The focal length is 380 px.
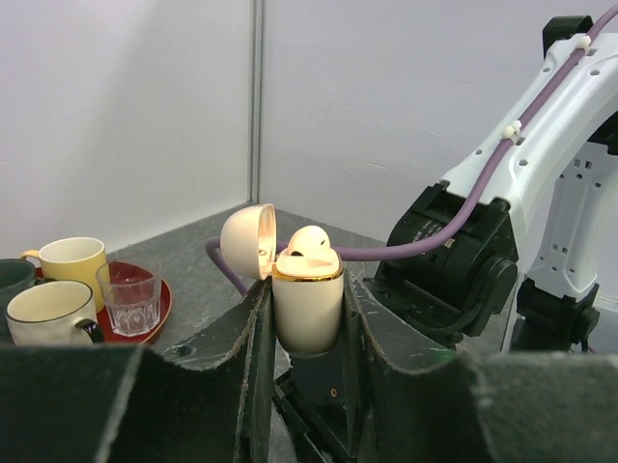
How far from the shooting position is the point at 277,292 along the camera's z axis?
0.113 meters

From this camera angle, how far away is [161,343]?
524 millimetres

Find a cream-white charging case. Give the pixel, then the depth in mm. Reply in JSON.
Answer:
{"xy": [307, 307], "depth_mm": 109}

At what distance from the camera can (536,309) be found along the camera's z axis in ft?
1.611

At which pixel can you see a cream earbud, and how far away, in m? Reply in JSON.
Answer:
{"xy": [309, 243], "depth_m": 0.119}

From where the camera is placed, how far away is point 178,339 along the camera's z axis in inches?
21.17

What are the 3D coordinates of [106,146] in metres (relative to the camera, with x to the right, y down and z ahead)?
(-0.397, -0.167, 0.717)

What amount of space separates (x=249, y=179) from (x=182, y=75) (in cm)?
35.6

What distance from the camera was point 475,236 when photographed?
0.241 meters

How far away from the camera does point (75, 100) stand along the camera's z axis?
64.8 centimetres

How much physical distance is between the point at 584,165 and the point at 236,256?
0.408 meters

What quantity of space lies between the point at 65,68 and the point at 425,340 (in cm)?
75.4

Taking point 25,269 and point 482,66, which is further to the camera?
point 482,66

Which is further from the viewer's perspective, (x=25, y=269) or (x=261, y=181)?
(x=261, y=181)

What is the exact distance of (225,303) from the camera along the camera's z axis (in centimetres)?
62.7

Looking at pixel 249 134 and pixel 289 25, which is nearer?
pixel 289 25

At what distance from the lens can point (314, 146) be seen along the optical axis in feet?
3.198

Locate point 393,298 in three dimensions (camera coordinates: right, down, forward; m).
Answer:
(0.052, 0.043, 0.251)

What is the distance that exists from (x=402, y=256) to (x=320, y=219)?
2.584ft
